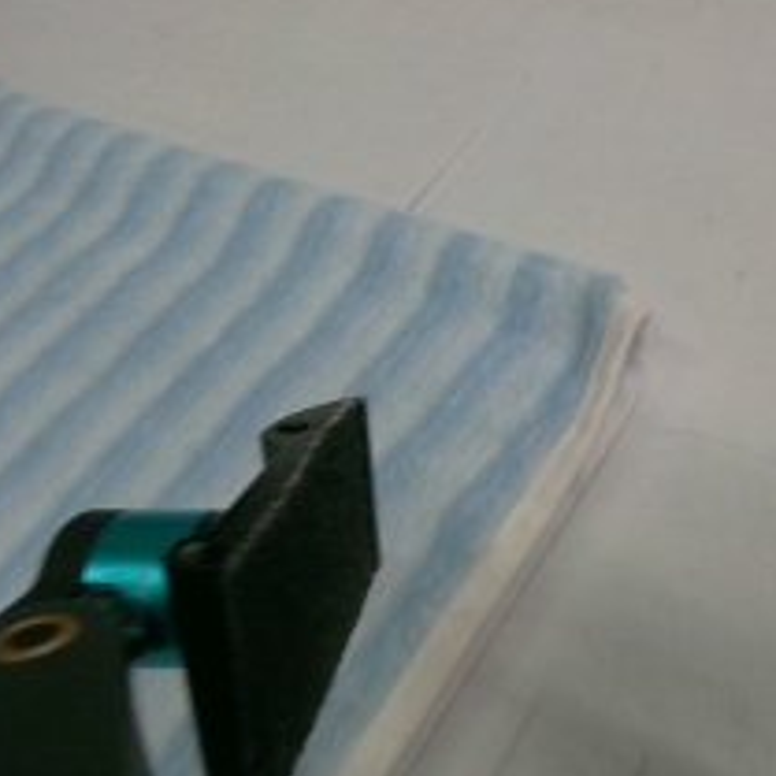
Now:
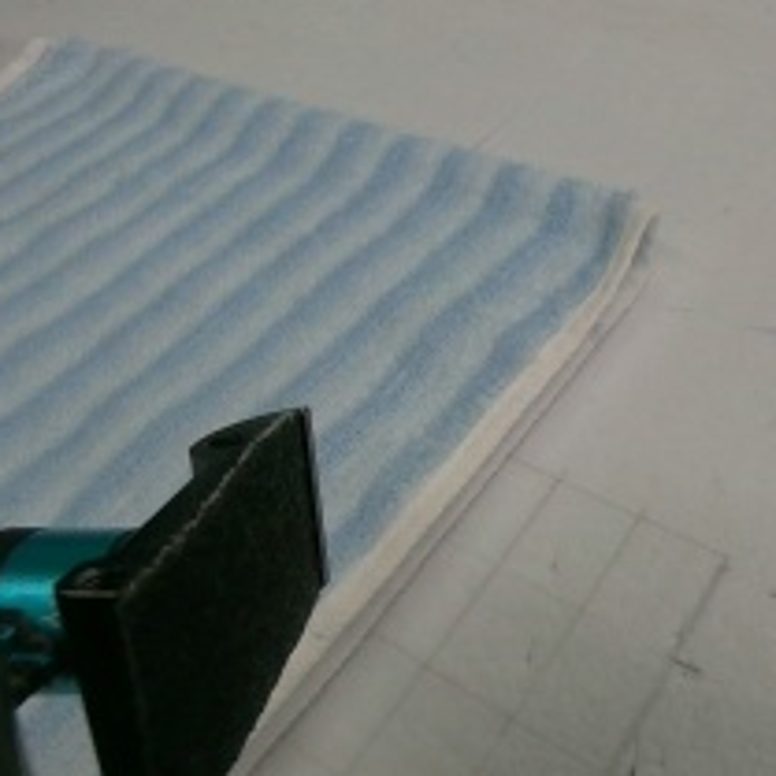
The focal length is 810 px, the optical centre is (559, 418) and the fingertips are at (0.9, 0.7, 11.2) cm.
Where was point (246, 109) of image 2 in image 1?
[138, 164]
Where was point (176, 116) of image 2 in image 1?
[55, 177]
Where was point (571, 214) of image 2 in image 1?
[537, 305]
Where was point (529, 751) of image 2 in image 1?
out of view
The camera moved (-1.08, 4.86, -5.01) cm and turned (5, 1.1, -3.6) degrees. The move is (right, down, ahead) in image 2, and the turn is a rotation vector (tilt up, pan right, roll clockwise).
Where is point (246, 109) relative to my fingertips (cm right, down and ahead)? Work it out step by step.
In image 1: (138, 164)
Lens distortion: small
Without the rotation = (138, 164) rotated by (-5, -1.1, 3.6) degrees = (143, 212)
Shift in x = 143 - 246 = -103 px
Pixels from centre = 143 - 559 = -416 px
Depth = (focal length · move right - pixels from centre · move ahead) / shift = (810 · (-1.08) - (-416) · (-5.01)) / (-103) = (-874.8 - 2084.16) / (-103) = -2958.96 / (-103) = 28.7 cm
Right of the camera = (x - centre x) · depth / focal length = (246 - 559) · 28.7 / 810 = -11.1 cm
Down from the camera = (y - centre y) · depth / focal length = (109 - 418) · 28.7 / 810 = -10.9 cm
From the fingertips = (right, down, depth) - fingertips = (-11.1, -10.9, 28.7) - (0.9, 0.7, 11.2) = (-12.0, -11.6, 17.5) cm
Between the fingers? no
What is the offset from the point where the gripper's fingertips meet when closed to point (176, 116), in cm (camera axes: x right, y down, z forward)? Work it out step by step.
In image 1: (55, 177)
Lens distortion: small
Without the rotation = (55, 177) rotated by (-5, -1.1, 3.6) degrees = (59, 219)
Shift in x = 59 - 176 = -117 px
Pixels from centre = 59 - 559 = -500 px
Depth = (focal length · move right - pixels from centre · move ahead) / shift = (810 · (-1.08) - (-500) · (-5.01)) / (-117) = (-874.8 - 2505) / (-117) = -3379.8 / (-117) = 28.9 cm
Right of the camera ≈ -13.8 cm
Down from the camera ≈ -10.9 cm
From the fingertips = (right, down, depth) - fingertips = (-13.8, -10.9, 28.9) - (0.9, 0.7, 11.2) = (-14.7, -11.6, 17.7) cm
Between the fingers? no
